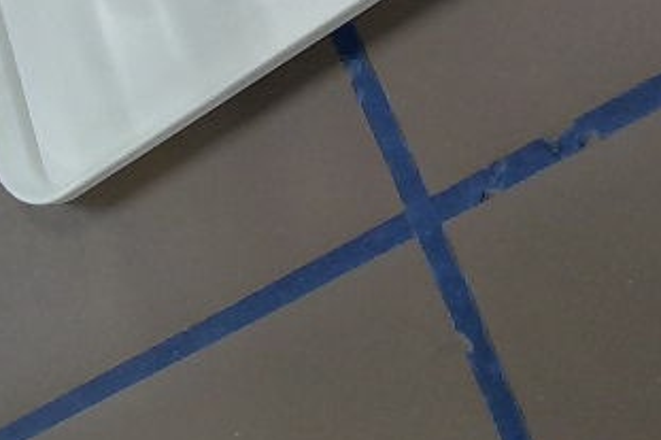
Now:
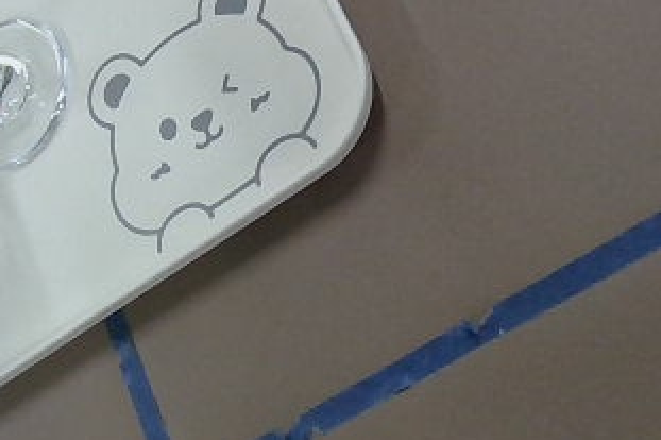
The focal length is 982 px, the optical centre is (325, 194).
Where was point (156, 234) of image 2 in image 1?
out of view
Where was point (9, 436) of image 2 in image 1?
[220, 165]
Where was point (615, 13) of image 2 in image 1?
out of view
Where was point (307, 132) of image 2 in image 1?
out of view
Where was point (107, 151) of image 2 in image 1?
out of view
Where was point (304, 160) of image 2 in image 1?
out of view
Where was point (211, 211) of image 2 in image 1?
out of view
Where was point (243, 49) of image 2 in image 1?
out of view
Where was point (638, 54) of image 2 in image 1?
out of view
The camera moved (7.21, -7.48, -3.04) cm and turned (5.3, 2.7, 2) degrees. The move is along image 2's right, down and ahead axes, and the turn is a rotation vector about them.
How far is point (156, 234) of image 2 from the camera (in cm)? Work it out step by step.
In image 1: out of view, so can't triangulate
Depth ≈ 38.6 cm
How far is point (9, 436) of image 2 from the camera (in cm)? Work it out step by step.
In image 1: (220, 165)
Lens distortion: small
Corrected for the turn = (220, 165) rotated by (-5.3, -2.7, -2) degrees = (173, 261)
Disparity in y = 261 − 436 = -175 px
Pixels from centre = 261 − 194 = 67 px
Depth = (focal length × move down − pixels from centre × move ahead) ÷ disparity = (982 × (-7.48) − 67 × (-3.04)) ÷ (-175) = (-7345.36 − (-203.68)) ÷ (-175) = -7141.68 ÷ (-175) = 40.8 cm
